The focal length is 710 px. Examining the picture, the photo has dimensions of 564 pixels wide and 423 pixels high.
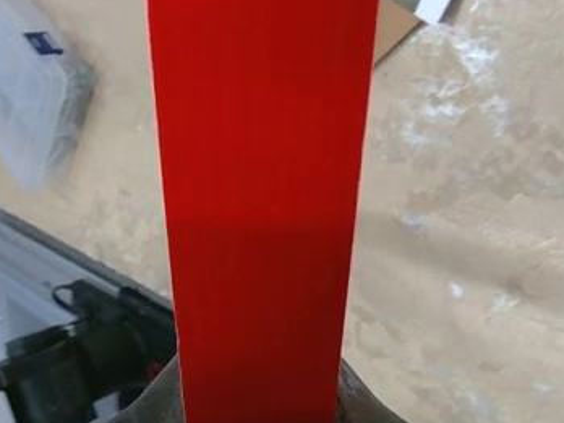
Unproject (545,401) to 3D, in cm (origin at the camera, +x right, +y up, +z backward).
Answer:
(14.6, -10.5, -38.8)

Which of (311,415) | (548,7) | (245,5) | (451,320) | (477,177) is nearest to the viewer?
(245,5)

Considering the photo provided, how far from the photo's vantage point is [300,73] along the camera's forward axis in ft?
0.237

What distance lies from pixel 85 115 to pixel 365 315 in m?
0.321

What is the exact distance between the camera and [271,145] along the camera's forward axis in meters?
0.077

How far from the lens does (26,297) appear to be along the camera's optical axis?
0.778 metres

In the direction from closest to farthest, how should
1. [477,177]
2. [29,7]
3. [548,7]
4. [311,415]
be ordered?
[311,415] < [548,7] < [477,177] < [29,7]

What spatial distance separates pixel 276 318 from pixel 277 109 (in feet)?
0.092

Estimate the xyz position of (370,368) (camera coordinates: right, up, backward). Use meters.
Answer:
(0.059, -0.105, -0.468)

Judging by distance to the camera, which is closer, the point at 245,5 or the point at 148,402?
the point at 245,5

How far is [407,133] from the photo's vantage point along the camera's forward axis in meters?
0.409

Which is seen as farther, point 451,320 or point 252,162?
point 451,320

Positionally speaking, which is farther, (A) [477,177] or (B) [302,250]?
(A) [477,177]

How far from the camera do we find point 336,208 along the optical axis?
8.1 centimetres

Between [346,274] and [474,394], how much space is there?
1.194ft

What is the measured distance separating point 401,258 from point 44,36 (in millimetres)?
358

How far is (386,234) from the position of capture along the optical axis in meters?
0.436

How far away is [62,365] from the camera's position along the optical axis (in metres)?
0.556

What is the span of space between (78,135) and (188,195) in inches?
23.25

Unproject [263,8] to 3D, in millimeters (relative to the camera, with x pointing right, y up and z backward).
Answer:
(-2, 20, -69)

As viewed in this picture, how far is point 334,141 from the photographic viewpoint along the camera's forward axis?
0.250 ft

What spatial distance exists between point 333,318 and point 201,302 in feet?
0.055

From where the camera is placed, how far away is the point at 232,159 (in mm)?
77
